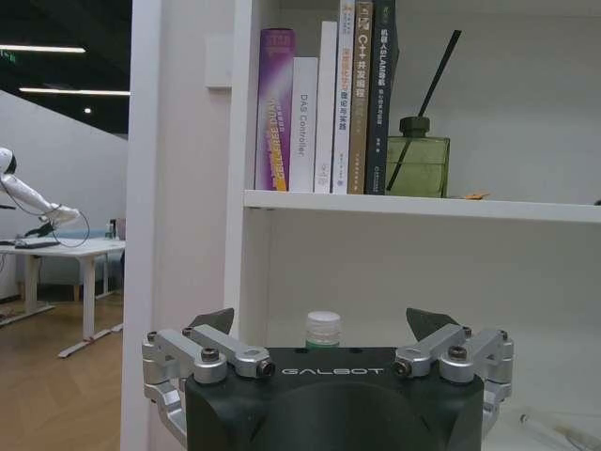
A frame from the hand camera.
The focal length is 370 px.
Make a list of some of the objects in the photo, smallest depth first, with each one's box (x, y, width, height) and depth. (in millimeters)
- clear plastic object: [306, 311, 35, 37], 424 mm
- black book: [365, 0, 34, 194], 438 mm
- brown book: [348, 1, 26, 193], 439 mm
- white book: [332, 0, 23, 194], 439 mm
- white book: [315, 22, 22, 172], 443 mm
- purple book: [254, 29, 41, 162], 451 mm
- white book: [289, 57, 29, 136], 452 mm
- green glass diffuser bottle: [386, 117, 64, 80], 500 mm
- black reed stick: [387, 30, 75, 161], 516 mm
- white desk: [0, 239, 126, 119], 2586 mm

